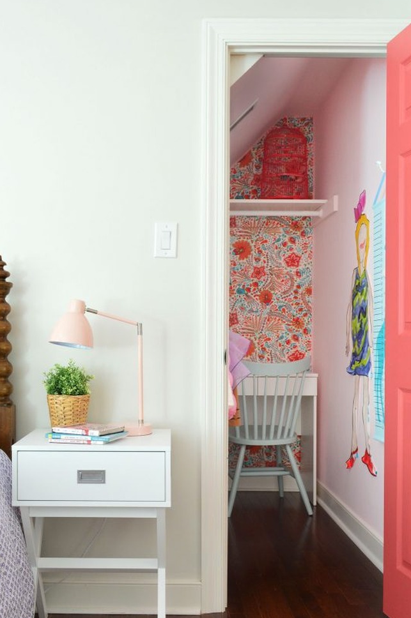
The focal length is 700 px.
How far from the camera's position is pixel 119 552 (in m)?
2.51

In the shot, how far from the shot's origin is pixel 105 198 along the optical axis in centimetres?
255

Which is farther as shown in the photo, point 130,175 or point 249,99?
point 249,99

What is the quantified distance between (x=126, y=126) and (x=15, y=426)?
3.80ft

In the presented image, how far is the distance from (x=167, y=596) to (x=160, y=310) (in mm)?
1036

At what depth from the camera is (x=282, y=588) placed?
274cm

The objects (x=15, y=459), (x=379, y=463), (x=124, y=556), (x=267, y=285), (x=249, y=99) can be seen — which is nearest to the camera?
(x=15, y=459)

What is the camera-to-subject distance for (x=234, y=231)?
491 centimetres

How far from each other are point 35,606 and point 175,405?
0.83 m

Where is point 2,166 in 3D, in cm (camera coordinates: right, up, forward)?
(-74, 52, 256)

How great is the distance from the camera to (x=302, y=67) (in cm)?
400

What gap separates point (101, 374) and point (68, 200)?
65 centimetres

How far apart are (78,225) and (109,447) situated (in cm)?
86

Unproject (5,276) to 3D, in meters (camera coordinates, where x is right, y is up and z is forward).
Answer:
(-0.71, 0.12, 2.46)

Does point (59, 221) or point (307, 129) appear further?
point (307, 129)

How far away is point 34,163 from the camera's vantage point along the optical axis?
2560 millimetres

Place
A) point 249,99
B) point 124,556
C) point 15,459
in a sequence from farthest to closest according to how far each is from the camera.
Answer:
point 249,99
point 124,556
point 15,459

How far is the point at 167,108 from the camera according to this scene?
2565 mm

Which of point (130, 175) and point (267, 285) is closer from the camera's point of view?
point (130, 175)

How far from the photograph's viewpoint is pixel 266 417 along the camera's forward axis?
14.6 feet

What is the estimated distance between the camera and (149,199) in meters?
2.55

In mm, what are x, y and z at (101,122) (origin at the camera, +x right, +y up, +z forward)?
(-381, 680, 2562)

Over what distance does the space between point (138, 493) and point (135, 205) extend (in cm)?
104
